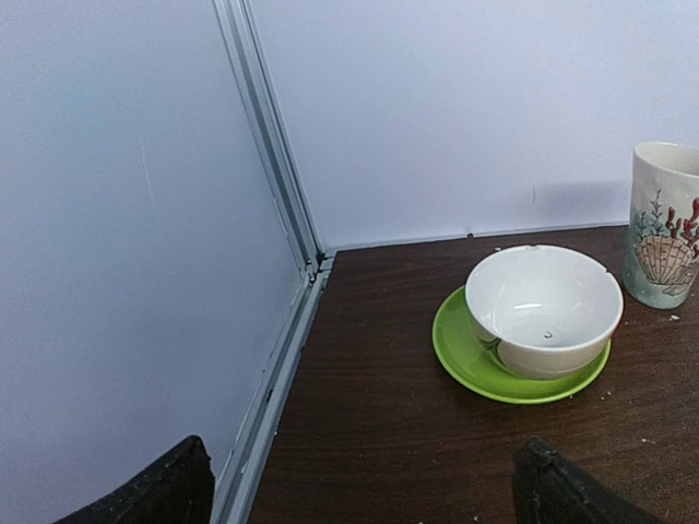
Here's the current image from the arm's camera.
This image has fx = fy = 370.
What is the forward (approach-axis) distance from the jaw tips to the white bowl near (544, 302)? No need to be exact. 185 mm
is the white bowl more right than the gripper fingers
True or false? true
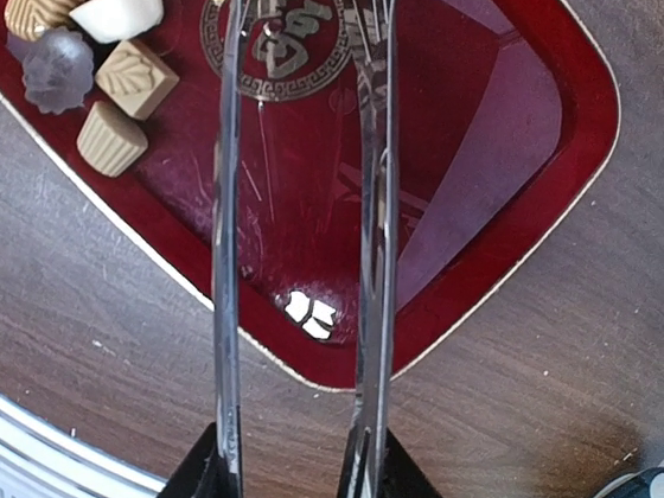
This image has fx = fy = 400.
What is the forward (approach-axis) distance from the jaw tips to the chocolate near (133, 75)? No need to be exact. 63 mm
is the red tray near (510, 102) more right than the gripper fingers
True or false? true
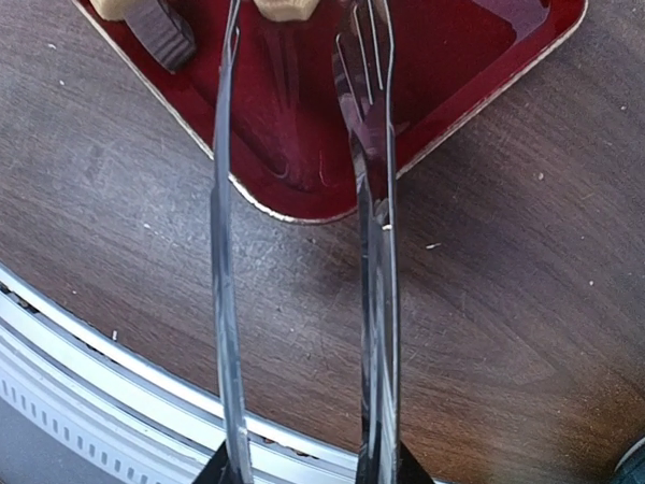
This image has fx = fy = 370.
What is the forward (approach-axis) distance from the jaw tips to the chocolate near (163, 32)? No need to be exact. 70 mm
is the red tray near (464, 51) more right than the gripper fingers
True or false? true
